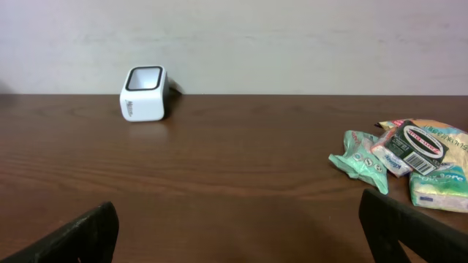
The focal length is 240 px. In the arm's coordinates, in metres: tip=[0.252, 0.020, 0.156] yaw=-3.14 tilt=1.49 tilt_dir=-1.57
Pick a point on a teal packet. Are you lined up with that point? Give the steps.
Teal packet: pixel (358, 161)
Spot straight below the gripper: below the picture
Error right in the picture ≈ 0.174 m
Error up in the picture ≈ 0.205 m
Picture right, in the arm's axes = (cos(yaw), sin(yaw)) = (cos(-3.14), sin(-3.14)) = (-1.000, -0.002)
Picture up, in the arm's axes = (-sin(yaw), cos(yaw)) = (0.002, -1.000)
Move = error right × picture right + error up × picture up = 0.174 × (-1.000, -0.002) + 0.205 × (0.002, -1.000) = (-0.174, -0.205) m
Target = tip + move = (0.252, 0.020) + (-0.174, -0.205) = (0.078, -0.185) m
Distance to move = √((-0.174)² + (-0.205)²) = 0.269 m
Lined up (within 0.02 m)? 0.269 ≥ 0.02, so no
